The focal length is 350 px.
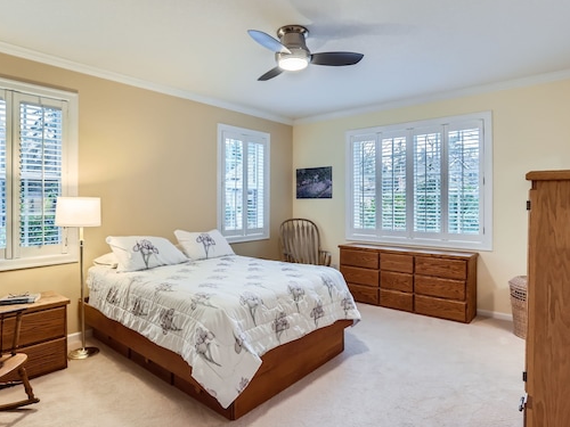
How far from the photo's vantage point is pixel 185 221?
14.0 ft

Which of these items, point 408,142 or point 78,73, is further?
point 408,142

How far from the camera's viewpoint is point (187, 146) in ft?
14.0

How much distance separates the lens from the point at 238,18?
8.12 feet

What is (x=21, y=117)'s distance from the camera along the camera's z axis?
2.98 metres

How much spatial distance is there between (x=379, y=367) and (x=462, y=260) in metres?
1.68

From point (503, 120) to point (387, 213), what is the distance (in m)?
1.71

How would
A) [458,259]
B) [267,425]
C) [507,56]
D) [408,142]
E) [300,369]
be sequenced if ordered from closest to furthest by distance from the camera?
[267,425] < [300,369] < [507,56] < [458,259] < [408,142]

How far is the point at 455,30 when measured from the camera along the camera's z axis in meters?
2.66

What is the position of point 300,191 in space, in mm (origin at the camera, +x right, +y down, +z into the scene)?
(247, -356, 5724)

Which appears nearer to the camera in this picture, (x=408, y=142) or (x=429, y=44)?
(x=429, y=44)

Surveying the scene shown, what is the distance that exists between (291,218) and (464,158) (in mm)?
2704

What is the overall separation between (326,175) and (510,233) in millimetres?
2496

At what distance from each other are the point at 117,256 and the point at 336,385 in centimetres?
221

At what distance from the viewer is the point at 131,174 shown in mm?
3743

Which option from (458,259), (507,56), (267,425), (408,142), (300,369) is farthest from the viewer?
(408,142)

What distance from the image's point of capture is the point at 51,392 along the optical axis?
2473 mm

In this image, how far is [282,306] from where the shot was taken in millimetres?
2512

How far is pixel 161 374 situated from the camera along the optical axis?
2689 mm

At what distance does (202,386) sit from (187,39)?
2.54 m

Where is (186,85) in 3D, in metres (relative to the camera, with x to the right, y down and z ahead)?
(-1.13, -1.46, 3.98)

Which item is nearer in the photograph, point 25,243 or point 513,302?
point 25,243

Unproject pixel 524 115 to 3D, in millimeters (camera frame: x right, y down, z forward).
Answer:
(2572, -1054, 3795)
